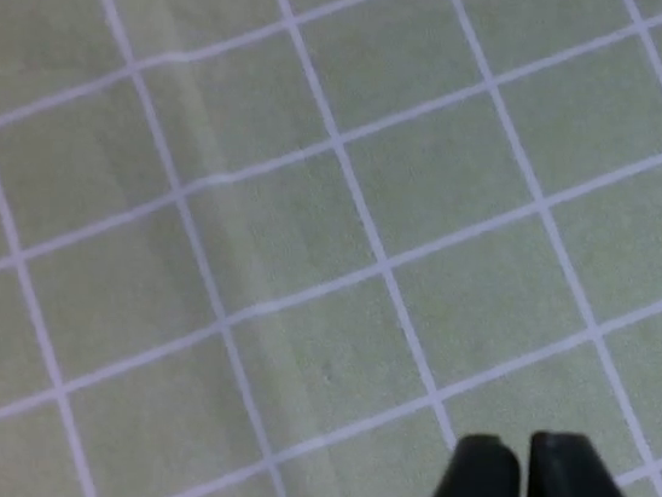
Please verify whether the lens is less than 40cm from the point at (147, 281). Yes
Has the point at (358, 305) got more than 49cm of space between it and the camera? No
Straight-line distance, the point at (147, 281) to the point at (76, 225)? Approximately 2.7cm
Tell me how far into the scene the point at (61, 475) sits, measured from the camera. Approximately 30.9cm
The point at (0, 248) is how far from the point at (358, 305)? Approximately 10.2cm
